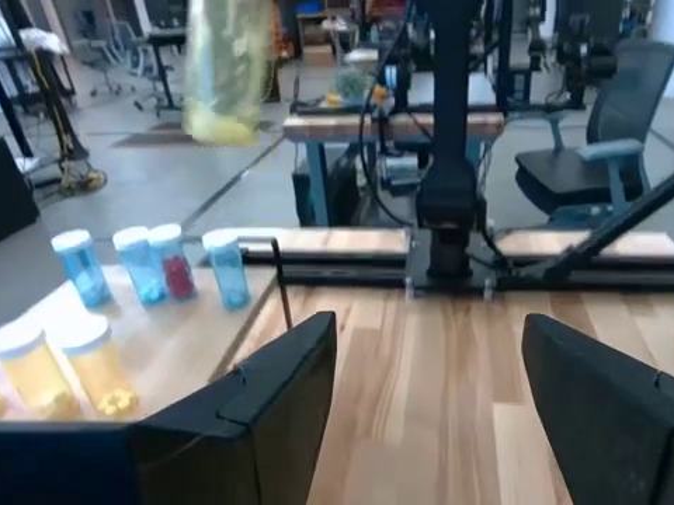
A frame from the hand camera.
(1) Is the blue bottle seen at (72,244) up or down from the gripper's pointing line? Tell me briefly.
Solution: Go down.
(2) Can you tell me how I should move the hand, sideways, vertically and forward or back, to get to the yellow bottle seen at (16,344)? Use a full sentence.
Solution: The fingertips need to go 8.8 in left, 3.0 in down and 4.8 in forward.
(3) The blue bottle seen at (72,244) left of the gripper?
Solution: Yes.
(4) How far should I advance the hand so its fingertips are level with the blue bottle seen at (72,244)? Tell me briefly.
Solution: 9.5 in more.
